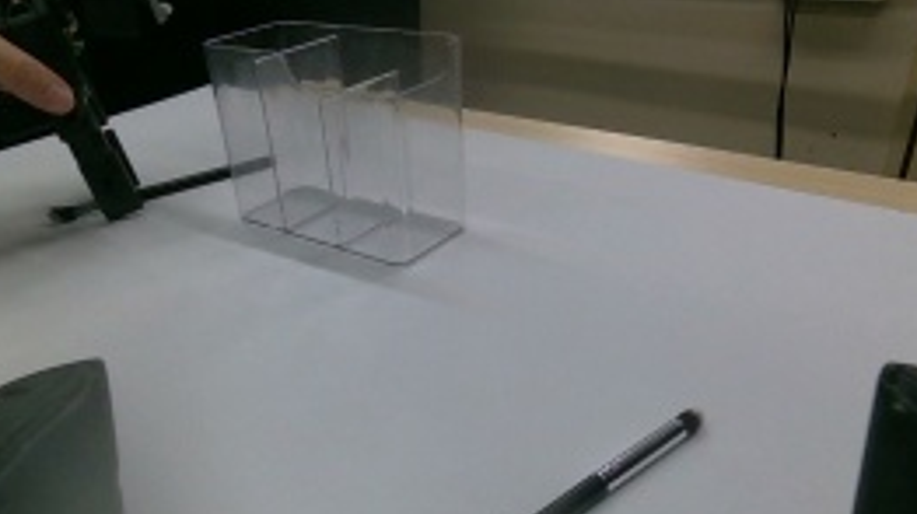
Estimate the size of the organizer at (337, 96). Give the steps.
Actual size ~ 11.9 cm
Edges: (334, 26), (334, 243)
Apparent size = 243 - 26 = 217 px
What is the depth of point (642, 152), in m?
0.549
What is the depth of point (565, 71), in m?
1.639
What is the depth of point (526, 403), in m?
0.282
